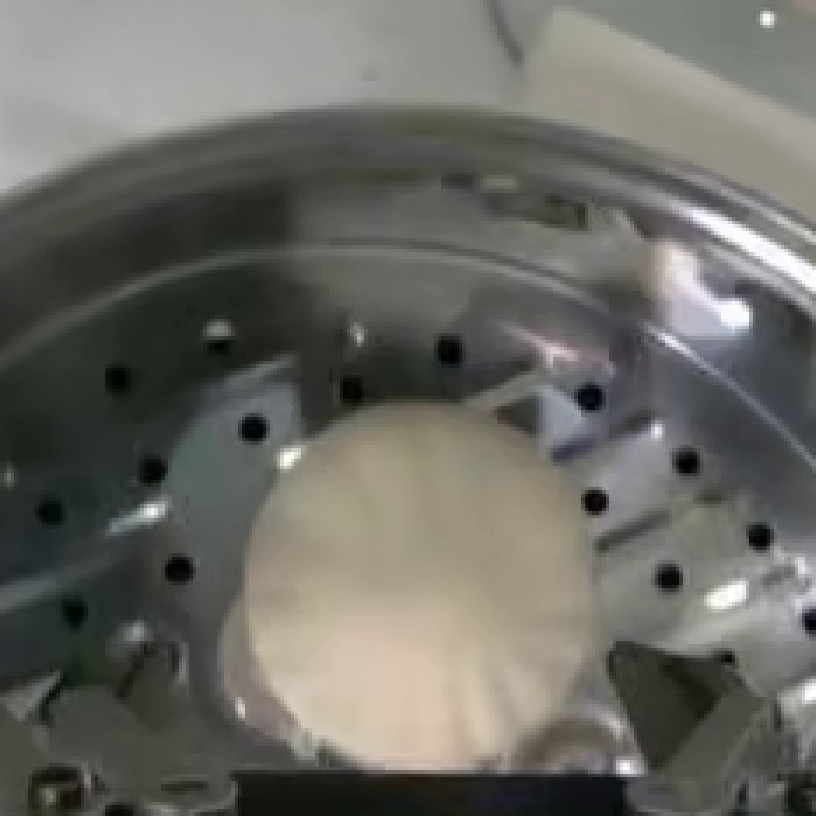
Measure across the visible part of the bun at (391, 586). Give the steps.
Physical size ≈ 7.0 cm
Edges: (243, 586), (590, 586)
Apparent size = 590 − 243 = 347 px
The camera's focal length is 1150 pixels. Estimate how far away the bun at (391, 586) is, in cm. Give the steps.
Distance = focal length × physical size ÷ apparent size = 1150 × 7.0 ÷ 347 = 23.2 cm
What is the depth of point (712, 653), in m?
0.26
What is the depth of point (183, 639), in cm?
25.7
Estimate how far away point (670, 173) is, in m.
0.20
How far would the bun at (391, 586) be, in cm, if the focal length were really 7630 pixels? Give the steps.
Distance = focal length × physical size ÷ apparent size = 7630 × 7.0 ÷ 347 = 153.9 cm
